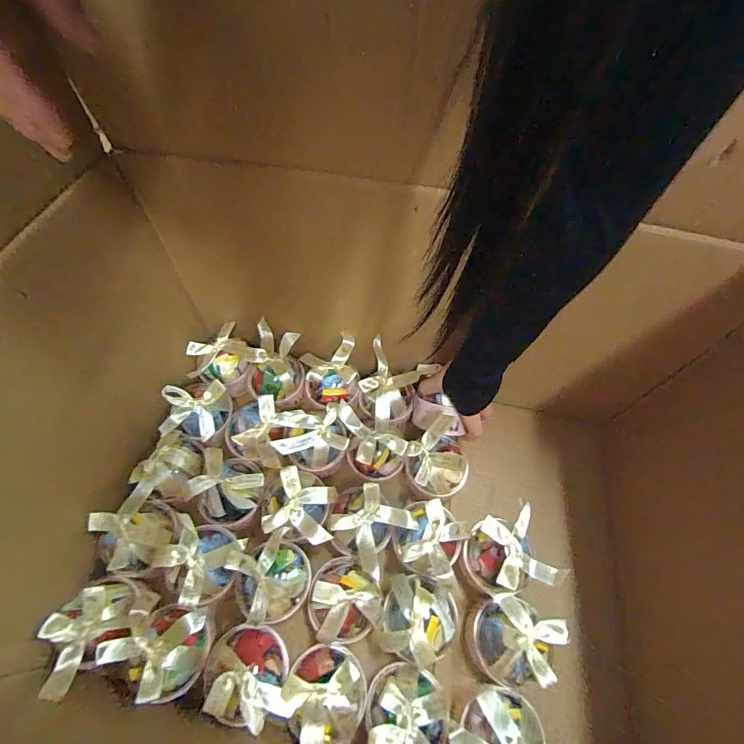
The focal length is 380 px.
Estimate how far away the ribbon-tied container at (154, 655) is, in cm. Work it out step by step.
Opposite edges: (94, 653), (208, 653)
True span ≈ 11.4 cm
Span in the image = 208 - 94 = 114 px
Depth = focal length · true span / span in the image = 380 · 11.4 / 114 = 38.0 cm
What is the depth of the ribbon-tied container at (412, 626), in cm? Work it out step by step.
Opposite edges: (431, 580), (405, 661)
True span ≈ 9.5 cm
Span in the image = √((431 - 405)² + (661 - 580)²) = 85 px
Depth = focal length · true span / span in the image = 380 · 9.5 / 85 = 42.5 cm
